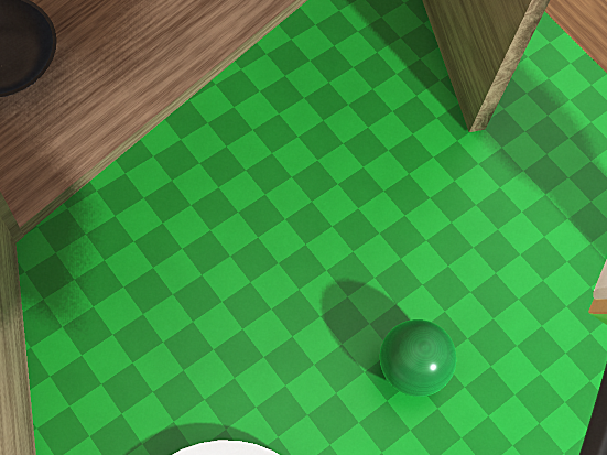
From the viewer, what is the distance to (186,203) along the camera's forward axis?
718mm

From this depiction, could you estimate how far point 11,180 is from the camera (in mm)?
699

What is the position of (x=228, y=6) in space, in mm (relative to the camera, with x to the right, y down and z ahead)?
(-63, -185, 775)

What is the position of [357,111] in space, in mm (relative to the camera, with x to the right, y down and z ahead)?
(44, -95, 761)

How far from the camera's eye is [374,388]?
671mm

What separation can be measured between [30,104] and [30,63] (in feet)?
0.115

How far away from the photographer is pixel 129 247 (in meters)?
0.700

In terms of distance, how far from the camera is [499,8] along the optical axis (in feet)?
2.127

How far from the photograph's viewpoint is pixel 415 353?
0.628m

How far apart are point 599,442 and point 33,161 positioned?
1.682 ft

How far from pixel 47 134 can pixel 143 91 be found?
8.2 cm

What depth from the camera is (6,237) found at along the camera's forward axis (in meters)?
0.654

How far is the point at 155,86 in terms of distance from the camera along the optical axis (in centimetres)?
73.9

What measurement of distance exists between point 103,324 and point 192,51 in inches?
9.23
